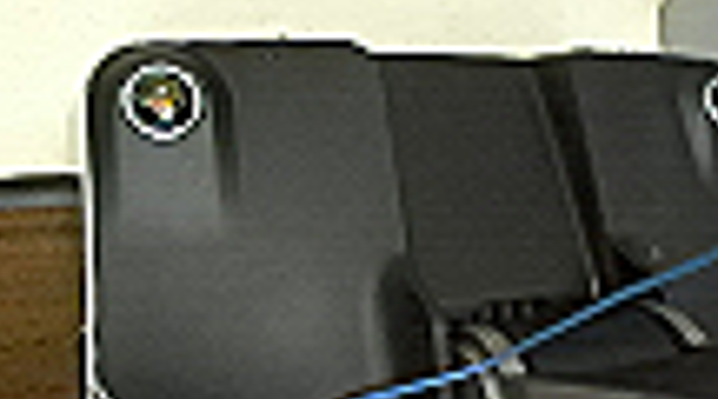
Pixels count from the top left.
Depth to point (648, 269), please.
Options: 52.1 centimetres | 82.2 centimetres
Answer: 52.1 centimetres
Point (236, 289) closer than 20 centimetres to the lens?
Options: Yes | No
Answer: No
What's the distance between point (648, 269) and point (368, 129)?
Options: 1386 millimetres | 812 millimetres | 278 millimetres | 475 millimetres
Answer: 278 millimetres
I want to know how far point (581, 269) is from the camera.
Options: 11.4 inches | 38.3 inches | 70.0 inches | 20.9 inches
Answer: 20.9 inches
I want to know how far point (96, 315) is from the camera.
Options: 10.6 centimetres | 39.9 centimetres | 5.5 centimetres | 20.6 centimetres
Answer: 39.9 centimetres
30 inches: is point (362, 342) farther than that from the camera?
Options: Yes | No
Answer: No
